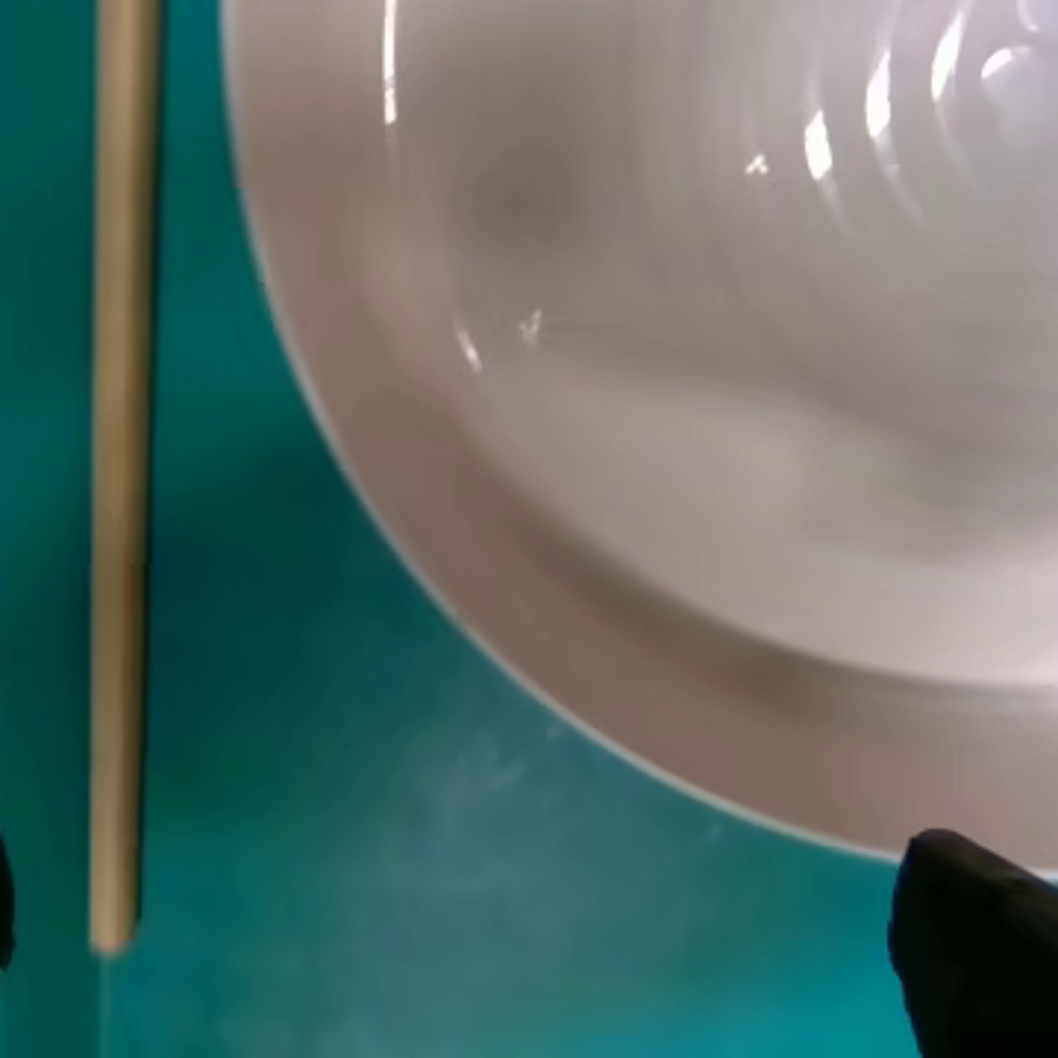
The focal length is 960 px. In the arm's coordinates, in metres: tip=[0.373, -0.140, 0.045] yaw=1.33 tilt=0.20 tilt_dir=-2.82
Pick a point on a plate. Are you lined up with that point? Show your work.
Plate: at (839, 442)
Where the gripper would land: (484, 672)
Error right in the picture ≈ 0.043 m
Error up in the picture ≈ 0.037 m
Picture right, in the arm's axes = (cos(yaw), sin(yaw)) = (cos(1.33), sin(1.33)) = (0.238, 0.971)
Picture up, in the arm's axes = (-sin(yaw), cos(yaw)) = (-0.971, 0.238)
Move = error right × picture right + error up × picture up = 0.043 × (0.238, 0.971) + 0.037 × (-0.971, 0.238) = (-0.026, 0.051) m
Target = tip + move = (0.373, -0.140) + (-0.026, 0.051) = (0.347, -0.089) m
Length of the move = √((-0.026)² + 0.051²) = 0.057 m
Lined up (within 0.02 m)? 0.057 ≥ 0.02, so no
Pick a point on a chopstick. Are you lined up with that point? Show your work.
Chopstick: at (124, 442)
Where the gripper would land: (484, 672)
Error right in the picture ≈ -0.049 m
Error up in the picture ≈ 0.033 m
Picture right, in the arm's axes = (cos(yaw), sin(yaw)) = (cos(1.33), sin(1.33)) = (0.238, 0.971)
Picture up, in the arm's axes = (-sin(yaw), cos(yaw)) = (-0.971, 0.238)
Move = error right × picture right + error up × picture up = -0.049 × (0.238, 0.971) + 0.033 × (-0.971, 0.238) = (-0.044, -0.040) m
Target = tip + move = (0.373, -0.140) + (-0.044, -0.040) = (0.329, -0.180) m
Length of the move = √((-0.044)² + (-0.040)²) = 0.059 m
Lined up (within 0.02 m)? 0.059 ≥ 0.02, so no
